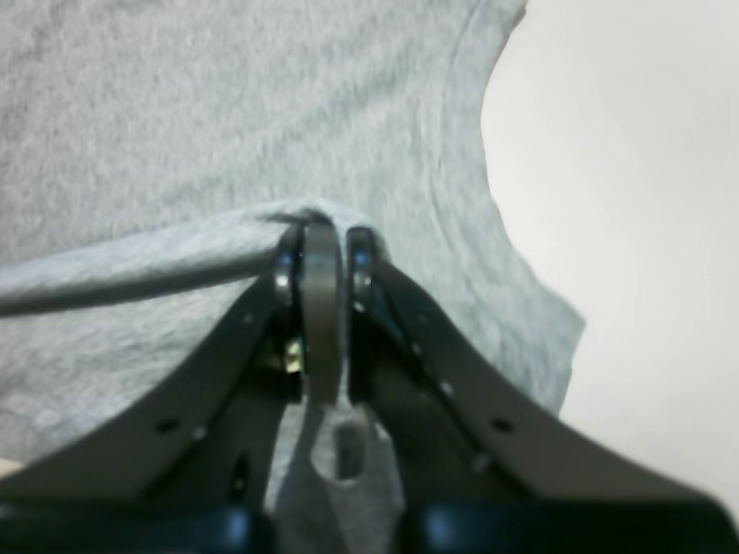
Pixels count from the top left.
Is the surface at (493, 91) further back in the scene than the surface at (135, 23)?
no

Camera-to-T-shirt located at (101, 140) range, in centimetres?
20.7 cm

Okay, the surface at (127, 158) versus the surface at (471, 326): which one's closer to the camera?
the surface at (471, 326)

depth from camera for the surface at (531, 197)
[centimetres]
17.7 cm

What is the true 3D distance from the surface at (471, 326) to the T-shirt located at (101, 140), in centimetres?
19.8 cm

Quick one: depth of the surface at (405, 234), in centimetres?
17.8 cm

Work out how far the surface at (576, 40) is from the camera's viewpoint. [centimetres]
18.8 cm

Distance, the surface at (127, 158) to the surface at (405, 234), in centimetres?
14.1 cm

